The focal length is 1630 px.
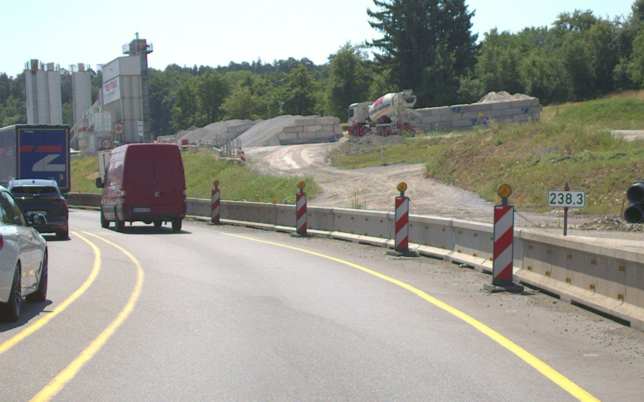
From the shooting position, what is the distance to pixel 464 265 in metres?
28.1

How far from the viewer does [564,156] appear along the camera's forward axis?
7875cm

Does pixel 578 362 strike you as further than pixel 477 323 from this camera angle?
No

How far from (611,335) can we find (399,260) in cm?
1368

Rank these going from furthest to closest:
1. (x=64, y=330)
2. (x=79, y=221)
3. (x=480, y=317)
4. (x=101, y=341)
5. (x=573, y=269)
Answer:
(x=79, y=221)
(x=573, y=269)
(x=480, y=317)
(x=64, y=330)
(x=101, y=341)

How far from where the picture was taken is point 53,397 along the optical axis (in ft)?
36.7

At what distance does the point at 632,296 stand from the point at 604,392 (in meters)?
6.14

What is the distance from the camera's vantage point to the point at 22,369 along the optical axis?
12.8 meters

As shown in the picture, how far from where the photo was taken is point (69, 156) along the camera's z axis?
77426mm

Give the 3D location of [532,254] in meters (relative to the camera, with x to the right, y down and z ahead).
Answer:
(3.18, 0.81, 24.68)

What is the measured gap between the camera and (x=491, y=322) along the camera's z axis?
56.9 ft

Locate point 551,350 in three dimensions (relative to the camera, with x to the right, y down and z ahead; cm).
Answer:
(204, 132, 1442)

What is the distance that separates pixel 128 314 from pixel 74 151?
197 ft

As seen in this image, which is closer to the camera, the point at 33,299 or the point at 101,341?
the point at 101,341

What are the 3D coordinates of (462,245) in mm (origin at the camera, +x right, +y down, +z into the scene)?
(2661, 848, 30908)

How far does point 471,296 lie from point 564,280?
1612 millimetres

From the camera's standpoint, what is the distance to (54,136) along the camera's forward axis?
3040 inches

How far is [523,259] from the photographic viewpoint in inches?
890

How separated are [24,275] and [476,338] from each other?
478 centimetres

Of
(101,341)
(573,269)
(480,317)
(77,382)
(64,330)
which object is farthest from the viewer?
(573,269)

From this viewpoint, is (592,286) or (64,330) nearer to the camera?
(64,330)

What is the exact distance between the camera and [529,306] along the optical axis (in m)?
19.5

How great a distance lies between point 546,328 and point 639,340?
1.51 meters
